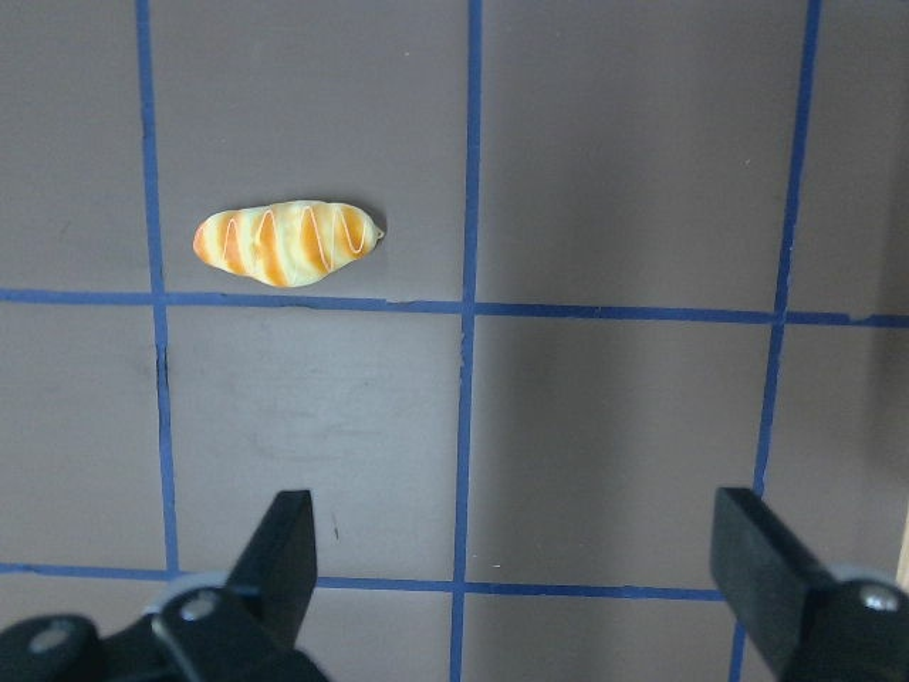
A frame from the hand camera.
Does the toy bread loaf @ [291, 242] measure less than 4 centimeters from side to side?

no

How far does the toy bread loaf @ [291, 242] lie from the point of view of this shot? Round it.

roughly 0.47 meters

